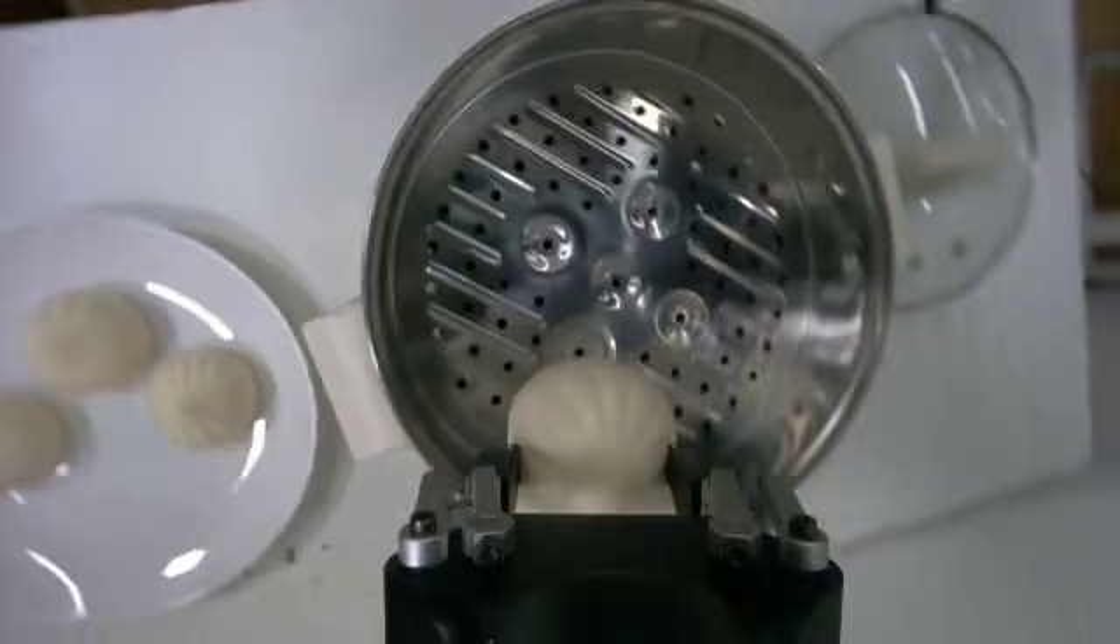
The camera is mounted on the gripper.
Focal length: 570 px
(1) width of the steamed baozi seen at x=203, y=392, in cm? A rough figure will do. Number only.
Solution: 9
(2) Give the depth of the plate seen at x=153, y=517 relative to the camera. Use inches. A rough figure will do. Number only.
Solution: 18
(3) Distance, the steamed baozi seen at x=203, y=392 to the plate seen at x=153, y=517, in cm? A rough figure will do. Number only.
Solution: 11
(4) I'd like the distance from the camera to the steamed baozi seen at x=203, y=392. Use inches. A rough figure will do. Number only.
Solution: 18
